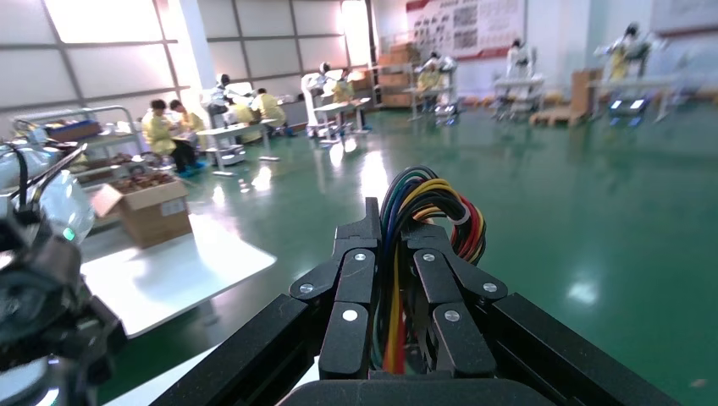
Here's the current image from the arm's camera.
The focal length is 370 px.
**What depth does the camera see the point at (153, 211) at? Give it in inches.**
The camera is 69.0 inches from the point at (153, 211).

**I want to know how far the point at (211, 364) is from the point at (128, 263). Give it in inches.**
The distance is about 76.0 inches.

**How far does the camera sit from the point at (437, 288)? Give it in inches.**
3.9 inches or so.

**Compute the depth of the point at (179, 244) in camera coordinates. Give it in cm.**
The point at (179, 244) sits about 179.7 centimetres away.

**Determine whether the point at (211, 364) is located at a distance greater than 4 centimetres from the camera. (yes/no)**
yes

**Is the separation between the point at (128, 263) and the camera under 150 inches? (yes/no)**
yes

